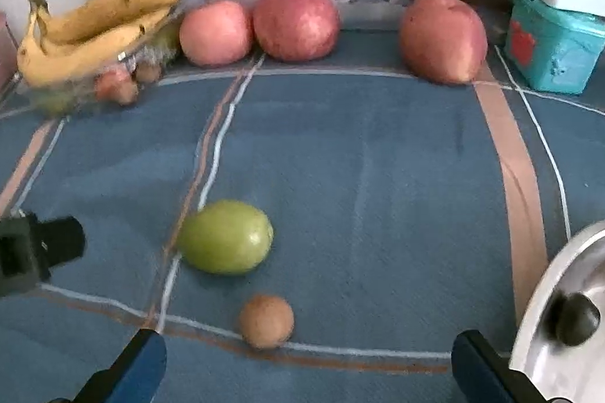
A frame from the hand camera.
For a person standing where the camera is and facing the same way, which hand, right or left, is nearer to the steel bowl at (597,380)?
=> right
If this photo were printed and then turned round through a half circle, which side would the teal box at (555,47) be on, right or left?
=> left
